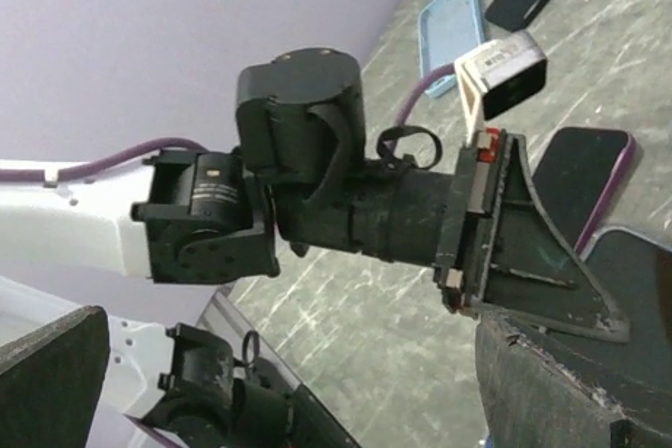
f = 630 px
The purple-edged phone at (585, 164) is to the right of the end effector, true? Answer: yep
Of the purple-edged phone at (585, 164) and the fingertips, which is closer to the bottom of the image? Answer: the fingertips
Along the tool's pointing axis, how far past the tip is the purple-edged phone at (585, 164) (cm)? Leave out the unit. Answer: 25.7
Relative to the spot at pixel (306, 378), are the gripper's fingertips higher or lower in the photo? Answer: higher
